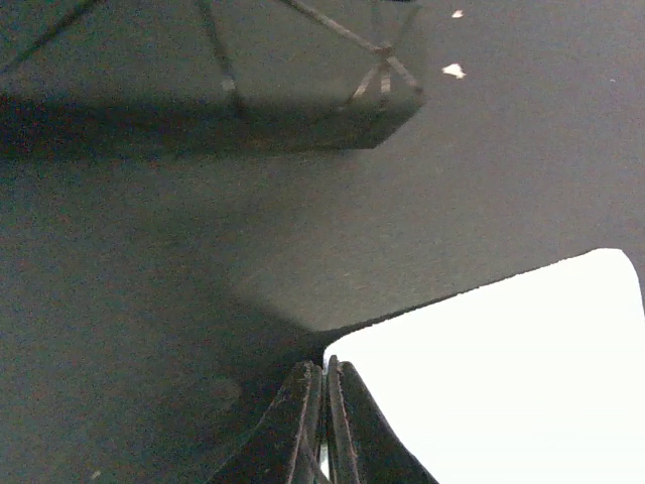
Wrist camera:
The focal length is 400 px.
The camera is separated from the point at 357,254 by 4.1 in.
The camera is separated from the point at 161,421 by 3.4 in.
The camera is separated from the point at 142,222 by 3.5 in.
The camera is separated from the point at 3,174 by 3.2 in.
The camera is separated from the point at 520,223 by 4.8 in.
